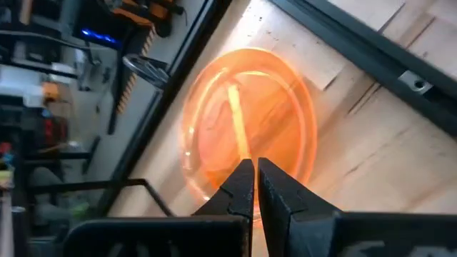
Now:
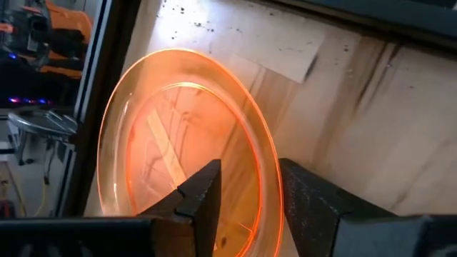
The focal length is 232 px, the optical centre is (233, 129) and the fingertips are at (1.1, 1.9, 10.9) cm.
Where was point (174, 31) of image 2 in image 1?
[251, 31]
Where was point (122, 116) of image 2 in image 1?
[210, 82]
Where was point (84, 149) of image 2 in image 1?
[167, 93]
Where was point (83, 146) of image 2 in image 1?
[167, 91]
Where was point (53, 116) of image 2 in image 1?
[150, 66]
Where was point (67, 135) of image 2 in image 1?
[160, 82]
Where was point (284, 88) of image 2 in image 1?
[312, 91]
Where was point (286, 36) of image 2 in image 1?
[322, 59]
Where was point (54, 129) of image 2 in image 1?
[151, 76]
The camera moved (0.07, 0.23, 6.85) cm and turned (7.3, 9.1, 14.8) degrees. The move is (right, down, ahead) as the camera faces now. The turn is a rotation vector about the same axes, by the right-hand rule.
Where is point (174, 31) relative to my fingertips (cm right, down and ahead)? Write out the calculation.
Match in image 1: (251, 31)
Lens distortion: small
With the camera's turn undone = (251, 31) rotated by (-7.3, -9.1, -14.8) degrees = (193, 67)
Disparity in y = 67 - 31 = 36 px
Pixels from centre = 67 - 129 = -62 px
Depth = (focal length * move down - pixels from centre * move ahead) / disparity = (232 * 0.23 - (-62) * 6.85) / 36 = (53.36 - (-424.7)) / 36 = 478.06 / 36 = 13.3 cm
Right of the camera = (x - centre x) * depth / focal length = (174 - 233) * 13.3 / 232 = -3.4 cm
Down from the camera = (y - centre y) * depth / focal length = (31 - 129) * 13.3 / 232 = -5.6 cm
From the fingertips = (right, down, depth) - fingertips = (-3.4, -5.6, 13.3) - (1.1, 1.9, 10.9) = (-4.5, -7.5, 2.4) cm
Would closing now pinch that exact spot? no
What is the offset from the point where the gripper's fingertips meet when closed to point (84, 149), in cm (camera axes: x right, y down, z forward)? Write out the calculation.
Match in image 1: (167, 93)
Lens distortion: small
With the camera's turn undone = (167, 93) rotated by (-7.3, -9.1, -14.8) degrees = (122, 145)
Disparity in x = 122 - 84 = 38 px
Pixels from centre = 122 - 233 = -111 px
Depth = (focal length * move right - pixels from centre * move ahead) / disparity = (232 * 0.07 - (-111) * 6.85) / 38 = (16.24 - (-760.35)) / 38 = 776.59 / 38 = 20.4 cm
Right of the camera = (x - centre x) * depth / focal length = (84 - 233) * 20.4 / 232 = -13.1 cm
Down from the camera = (y - centre y) * depth / focal length = (149 - 129) * 20.4 / 232 = 1.8 cm
From the fingertips = (right, down, depth) - fingertips = (-13.1, 1.8, 20.4) - (1.1, 1.9, 10.9) = (-14.2, -0.1, 9.5) cm
Would closing now pinch that exact spot? no
